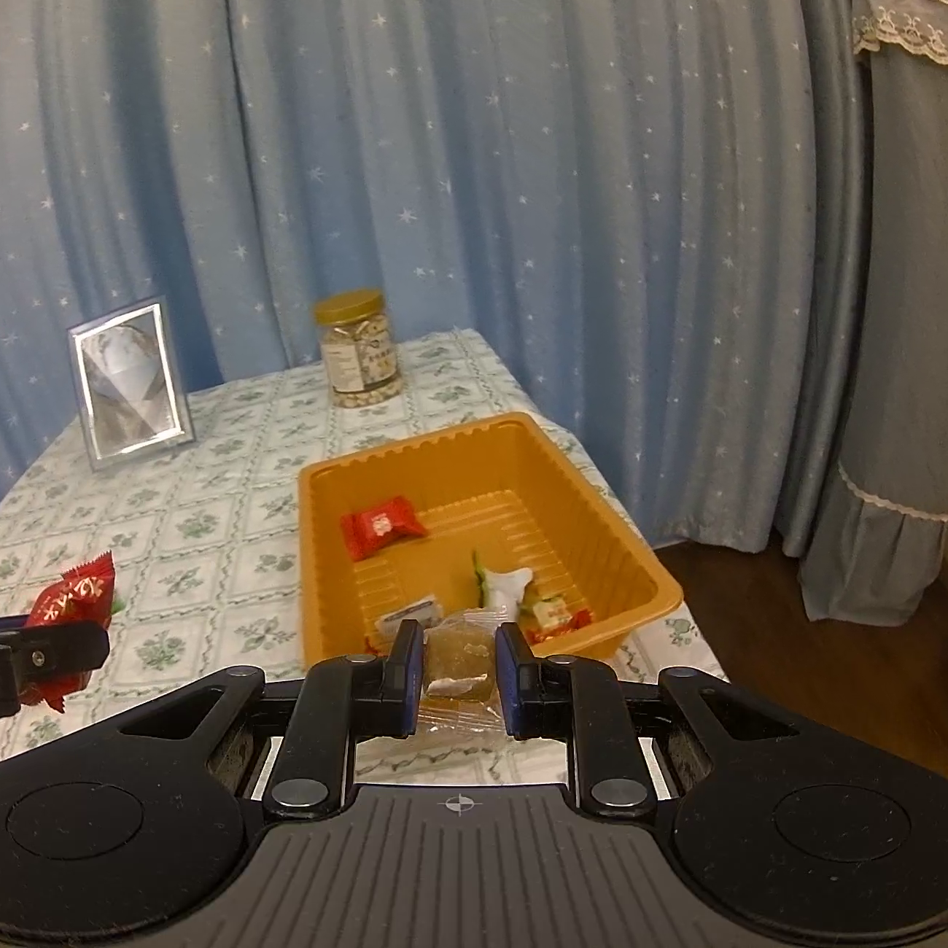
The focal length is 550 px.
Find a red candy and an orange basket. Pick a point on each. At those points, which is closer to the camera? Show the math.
Red candy: at (369, 531), depth ~ 46.1 cm
Orange basket: at (494, 488), depth ~ 51.0 cm
Comparison: 46.1 < 51.0
Closer: red candy
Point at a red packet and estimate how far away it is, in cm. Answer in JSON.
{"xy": [85, 591], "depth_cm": 16.8}
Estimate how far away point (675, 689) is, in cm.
8.3
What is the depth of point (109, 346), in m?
0.638
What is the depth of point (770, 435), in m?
1.188
